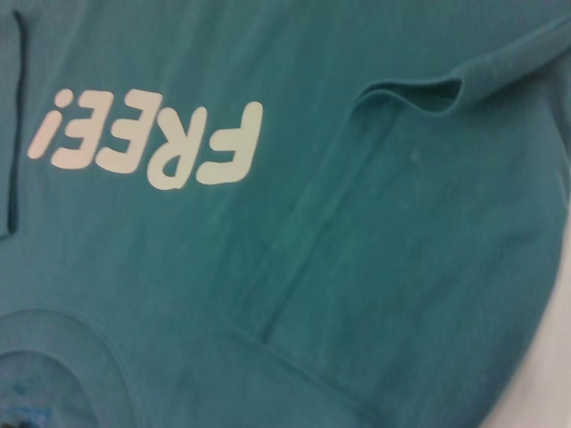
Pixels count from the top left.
Question: Which has the larger distance to the camera, the point at (x=139, y=26) or the point at (x=492, y=185)?
Answer: point at (x=139, y=26)

Question: If I'm looking through this camera, how far away is the point at (x=540, y=411) in centimetres? Leave out the unit.
Answer: 18.7

Question: How much larger is the depth of the point at (x=109, y=237) than that of the point at (x=484, y=353) in centimetres? Leave out the unit.
Answer: 10.8

Question: Let me know the depth of the point at (x=550, y=388). (Unit: centimetres) Leave out the unit.
Answer: 18.8

